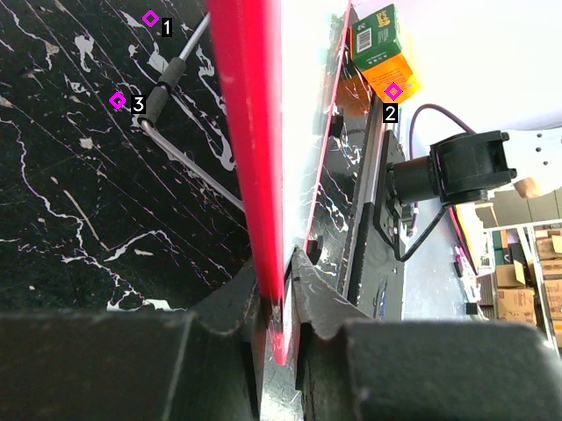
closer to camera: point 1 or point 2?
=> point 1
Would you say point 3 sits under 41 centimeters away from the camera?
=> yes
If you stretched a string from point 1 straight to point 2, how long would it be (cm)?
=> 43.0
